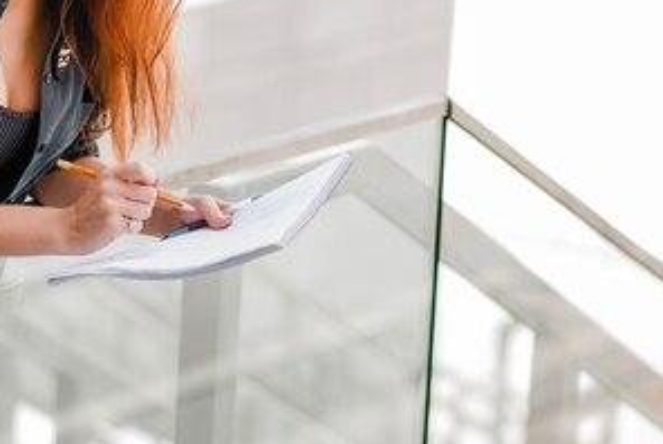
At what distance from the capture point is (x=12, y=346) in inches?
121

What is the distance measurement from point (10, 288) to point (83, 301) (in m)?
0.16

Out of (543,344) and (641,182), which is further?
(641,182)

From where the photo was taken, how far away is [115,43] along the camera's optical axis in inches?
119

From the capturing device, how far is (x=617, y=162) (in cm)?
1410

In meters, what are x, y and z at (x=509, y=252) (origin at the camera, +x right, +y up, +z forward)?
(0.30, -0.05, 4.23)

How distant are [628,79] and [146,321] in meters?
10.6

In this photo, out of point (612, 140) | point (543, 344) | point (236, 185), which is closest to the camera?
point (236, 185)

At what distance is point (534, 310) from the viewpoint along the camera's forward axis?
4.46m

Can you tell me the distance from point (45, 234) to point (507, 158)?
3.76ft

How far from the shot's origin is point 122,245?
10.6 feet

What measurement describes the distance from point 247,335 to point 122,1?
27.3 inches

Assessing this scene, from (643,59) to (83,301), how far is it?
35.4 feet

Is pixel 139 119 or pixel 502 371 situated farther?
pixel 502 371

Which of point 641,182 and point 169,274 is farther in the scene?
point 641,182

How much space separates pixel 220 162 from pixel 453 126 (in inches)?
22.8

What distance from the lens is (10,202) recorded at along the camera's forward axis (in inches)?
118

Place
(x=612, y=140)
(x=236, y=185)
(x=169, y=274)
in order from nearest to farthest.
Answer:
1. (x=169, y=274)
2. (x=236, y=185)
3. (x=612, y=140)

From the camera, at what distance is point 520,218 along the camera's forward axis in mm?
4702

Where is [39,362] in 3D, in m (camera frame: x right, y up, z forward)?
(-0.37, -0.18, 3.14)

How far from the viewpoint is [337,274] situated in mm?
3664

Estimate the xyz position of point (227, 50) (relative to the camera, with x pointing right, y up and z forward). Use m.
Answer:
(-0.60, 0.99, 14.23)

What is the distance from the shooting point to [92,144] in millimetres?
3209
